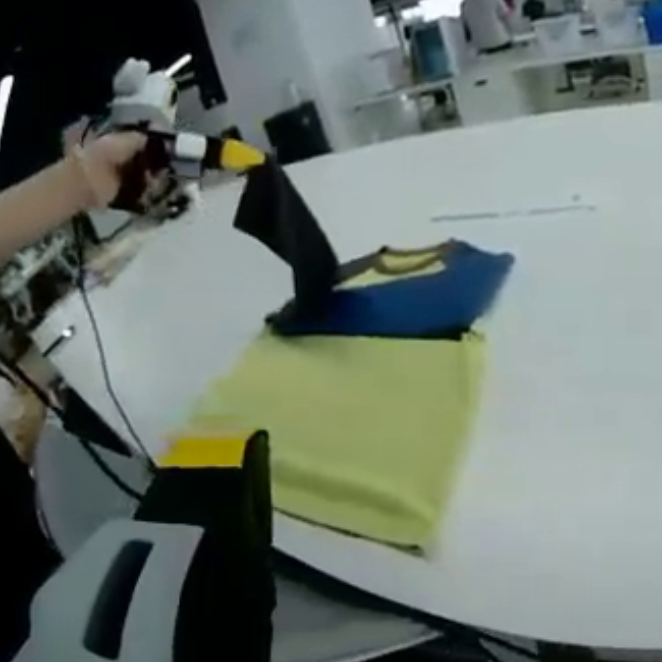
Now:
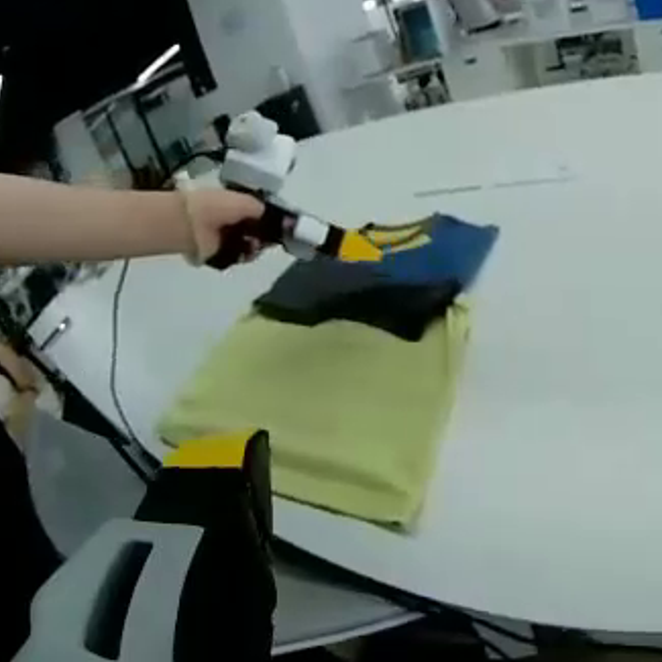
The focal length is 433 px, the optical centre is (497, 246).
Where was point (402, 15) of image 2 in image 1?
[413, 34]
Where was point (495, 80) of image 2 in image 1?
[506, 103]
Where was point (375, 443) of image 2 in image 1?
[393, 466]
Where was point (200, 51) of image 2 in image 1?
[211, 63]
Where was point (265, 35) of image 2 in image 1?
[277, 50]
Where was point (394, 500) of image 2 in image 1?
[412, 523]
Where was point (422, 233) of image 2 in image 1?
[437, 259]
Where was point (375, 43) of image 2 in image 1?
[387, 62]
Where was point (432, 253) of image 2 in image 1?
[447, 280]
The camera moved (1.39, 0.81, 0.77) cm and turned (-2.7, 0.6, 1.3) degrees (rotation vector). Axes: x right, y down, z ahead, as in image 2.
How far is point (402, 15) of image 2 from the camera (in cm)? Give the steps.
In image 1: (413, 34)
Lens distortion: too large to triangulate
Depth ≈ 241.0 cm
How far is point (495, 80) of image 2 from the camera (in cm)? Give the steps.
In image 1: (506, 103)
Lens distortion: too large to triangulate
Depth ≈ 246.3 cm
